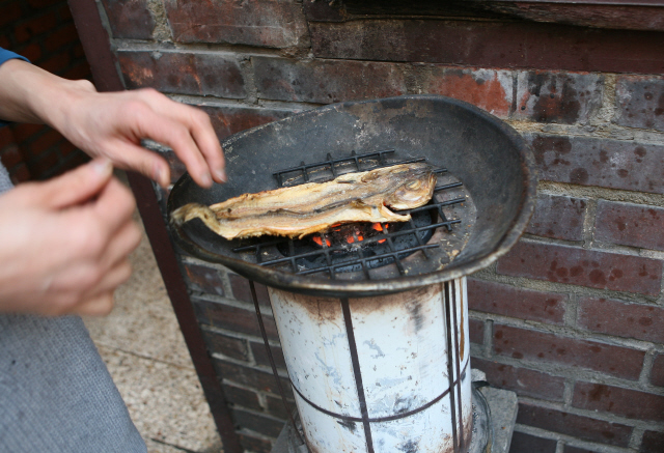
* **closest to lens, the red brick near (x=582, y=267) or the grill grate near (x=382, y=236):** the grill grate
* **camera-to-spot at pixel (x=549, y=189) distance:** 90.9 centimetres
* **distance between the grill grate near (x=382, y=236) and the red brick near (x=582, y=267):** 34.3 centimetres
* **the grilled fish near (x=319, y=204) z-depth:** 75.7 centimetres
